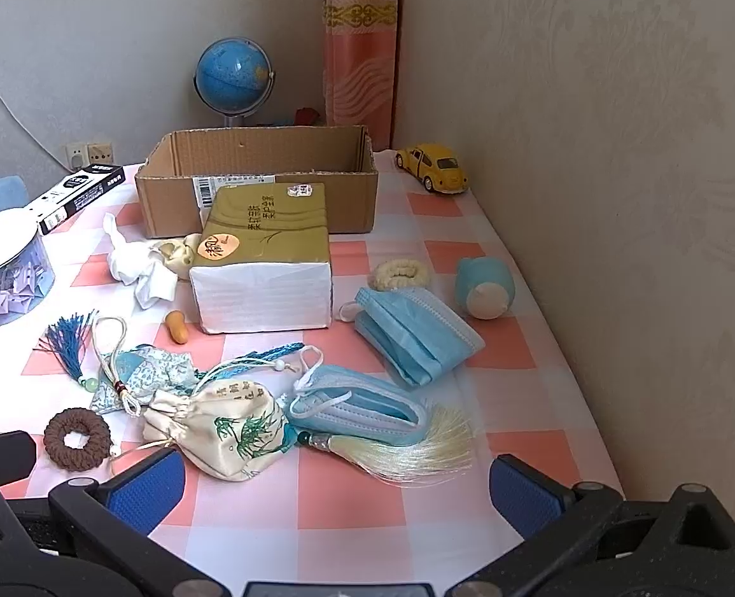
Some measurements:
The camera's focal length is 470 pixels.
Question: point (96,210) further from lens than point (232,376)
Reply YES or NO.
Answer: YES

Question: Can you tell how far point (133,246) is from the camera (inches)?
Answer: around 14.5 inches

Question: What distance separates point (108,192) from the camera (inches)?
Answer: around 21.4 inches

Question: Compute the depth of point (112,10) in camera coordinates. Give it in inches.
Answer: around 41.8 inches

